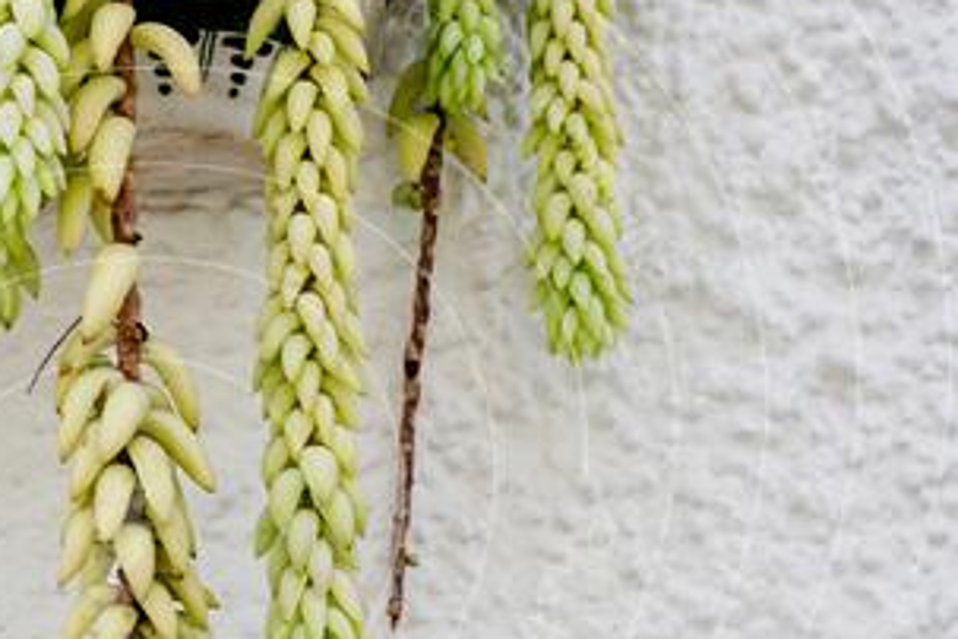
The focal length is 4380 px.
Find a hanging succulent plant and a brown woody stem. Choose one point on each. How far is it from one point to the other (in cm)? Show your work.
Hanging succulent plant: at (52, 124), depth ≈ 113.7 cm
Brown woody stem: at (412, 384), depth ≈ 131.8 cm
Gap across the image ≈ 12.0 cm
Depth gap = 131.8 - 113.7 = 18.1 cm
Straight-line distance = sqrt(gap across the image^2 + depth gap^2) = sqrt(12.0^2 + 18.1^2) = 21.7 cm
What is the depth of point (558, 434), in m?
1.346
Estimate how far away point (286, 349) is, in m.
1.173
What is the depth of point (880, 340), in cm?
136.1
